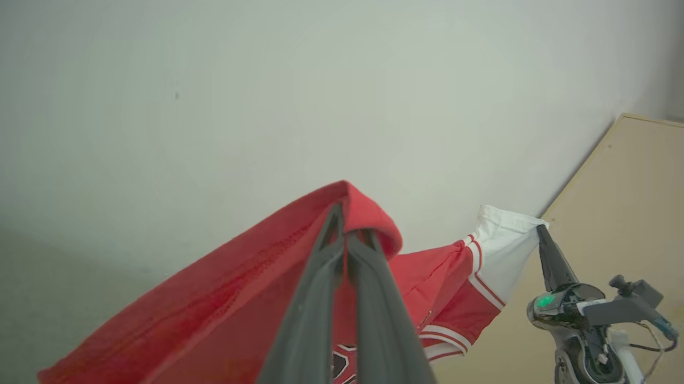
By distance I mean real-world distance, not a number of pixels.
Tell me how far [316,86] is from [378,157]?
253mm

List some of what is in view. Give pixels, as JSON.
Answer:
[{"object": "beige panel", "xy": [630, 213]}]

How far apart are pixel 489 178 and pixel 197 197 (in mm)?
797

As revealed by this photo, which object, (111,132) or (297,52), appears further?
(297,52)

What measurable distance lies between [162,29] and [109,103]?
14.8 cm

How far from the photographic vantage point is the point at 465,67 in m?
0.750

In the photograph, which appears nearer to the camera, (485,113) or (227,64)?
(227,64)

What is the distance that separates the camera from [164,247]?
523 millimetres

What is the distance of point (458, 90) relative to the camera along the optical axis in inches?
30.21

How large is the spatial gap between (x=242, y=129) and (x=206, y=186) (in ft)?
0.445

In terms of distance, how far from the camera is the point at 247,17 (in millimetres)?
462

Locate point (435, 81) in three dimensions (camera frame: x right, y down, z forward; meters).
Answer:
(0.263, -0.286, 0.716)

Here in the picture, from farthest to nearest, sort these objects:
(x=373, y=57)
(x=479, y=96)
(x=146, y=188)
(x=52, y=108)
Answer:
(x=479, y=96), (x=373, y=57), (x=146, y=188), (x=52, y=108)

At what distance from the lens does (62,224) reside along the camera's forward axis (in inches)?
16.86

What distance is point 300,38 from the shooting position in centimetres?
51.8

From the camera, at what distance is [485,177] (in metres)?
0.794

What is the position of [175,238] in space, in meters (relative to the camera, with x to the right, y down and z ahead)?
(-0.337, 0.110, 0.527)

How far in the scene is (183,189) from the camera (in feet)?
1.655
